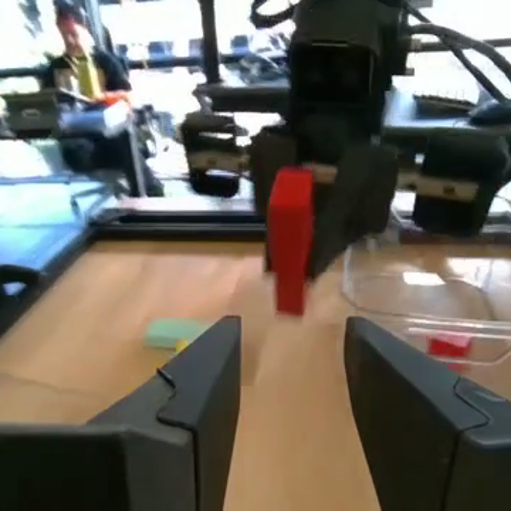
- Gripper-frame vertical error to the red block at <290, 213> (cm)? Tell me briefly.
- Should be 0.5 cm up.
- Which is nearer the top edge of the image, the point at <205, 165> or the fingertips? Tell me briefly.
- The point at <205, 165> is nearer the top of the image than the fingertips.
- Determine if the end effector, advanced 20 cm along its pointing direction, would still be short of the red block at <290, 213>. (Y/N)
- N
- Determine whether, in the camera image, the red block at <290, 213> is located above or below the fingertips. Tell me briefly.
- The red block at <290, 213> appears above the fingertips in the camera image.
